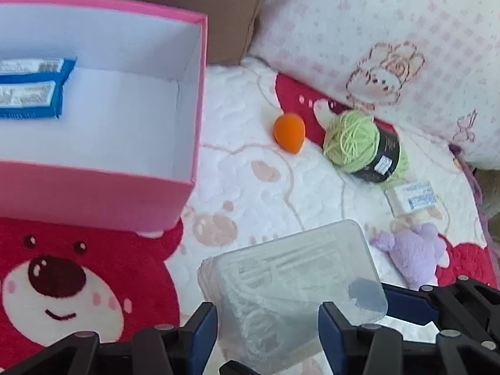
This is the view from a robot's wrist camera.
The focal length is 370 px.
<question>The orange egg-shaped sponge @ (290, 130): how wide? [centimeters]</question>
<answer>4.3</answer>
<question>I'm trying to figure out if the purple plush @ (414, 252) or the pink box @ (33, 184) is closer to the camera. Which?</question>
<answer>pink box</answer>
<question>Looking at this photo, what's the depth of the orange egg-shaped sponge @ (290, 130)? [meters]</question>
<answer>0.435</answer>
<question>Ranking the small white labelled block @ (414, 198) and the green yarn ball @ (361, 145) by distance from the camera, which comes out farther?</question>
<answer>small white labelled block</answer>
